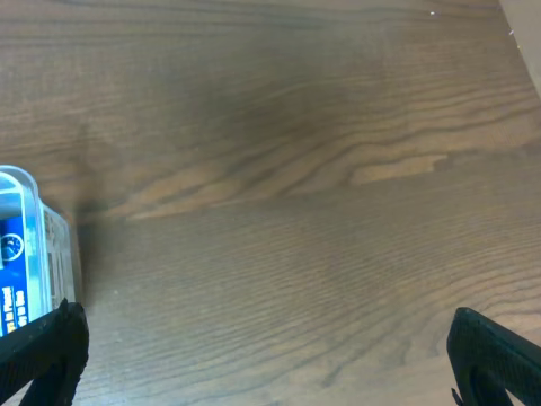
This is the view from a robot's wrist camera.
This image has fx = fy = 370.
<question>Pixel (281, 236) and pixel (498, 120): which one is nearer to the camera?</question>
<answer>pixel (281, 236)</answer>
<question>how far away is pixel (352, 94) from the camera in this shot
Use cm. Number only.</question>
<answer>41.3</answer>
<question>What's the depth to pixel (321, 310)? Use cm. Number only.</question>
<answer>34.6</answer>
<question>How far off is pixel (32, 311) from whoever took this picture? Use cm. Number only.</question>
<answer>27.1</answer>
